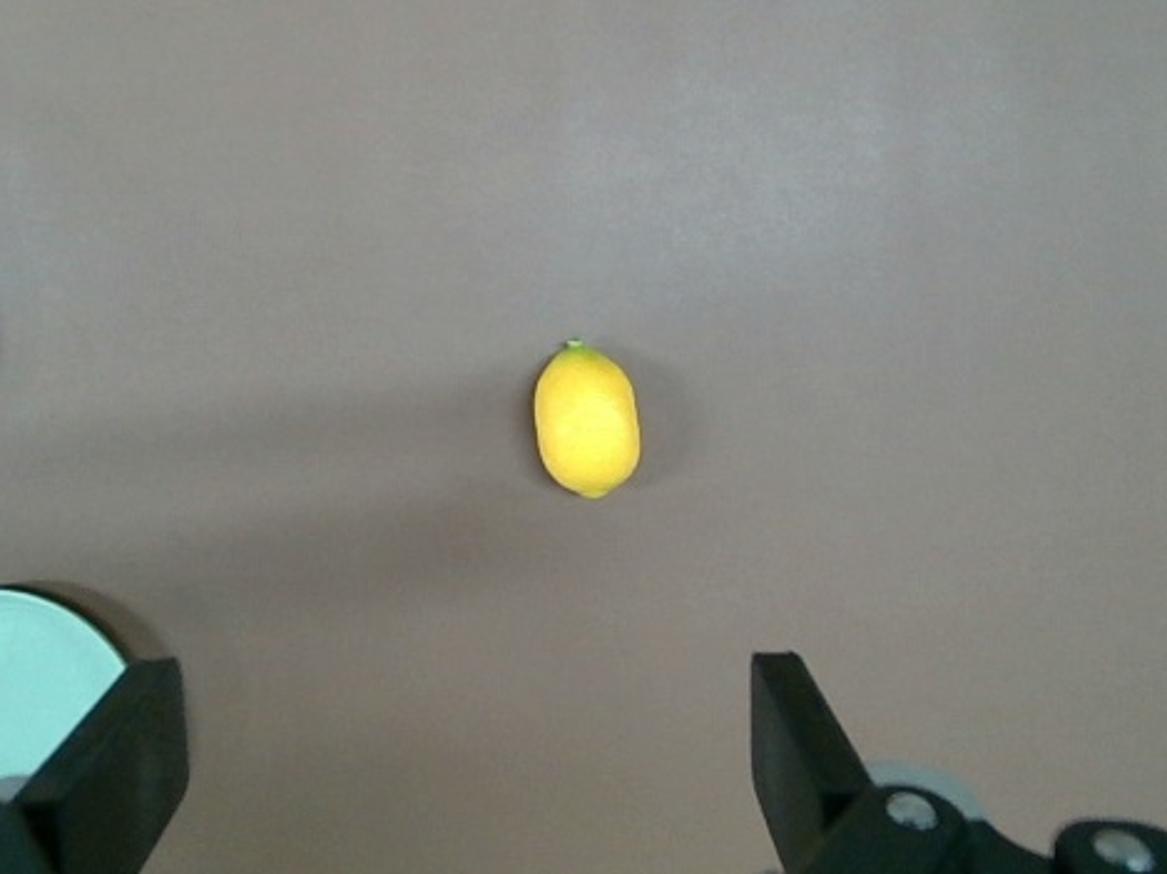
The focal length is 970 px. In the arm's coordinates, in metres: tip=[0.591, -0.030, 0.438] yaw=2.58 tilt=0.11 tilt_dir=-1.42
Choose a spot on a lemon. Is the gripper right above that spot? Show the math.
Lemon: pixel (585, 407)
Going straight down, the gripper lands at: (557, 399)
Error right in the picture ≈ 0.016 m
Error up in the picture ≈ -0.004 m
Picture right, in the arm's axes = (cos(yaw), sin(yaw)) = (cos(2.58), sin(2.58)) = (-0.846, 0.533)
Picture up, in the arm's axes = (-sin(yaw), cos(yaw)) = (-0.533, -0.846)
Move = error right · picture right + error up · picture up = 0.016 · (-0.846, 0.533) + (-0.004) · (-0.533, -0.846) = (-0.011, 0.012) m
New position = tip + move = (0.591, -0.030) + (-0.011, 0.012) = (0.580, -0.018) m
Distance to move = √((-0.011)² + 0.012²) = 0.016 m
Lined up (within 0.02 m)? 0.016 < 0.02, so yes
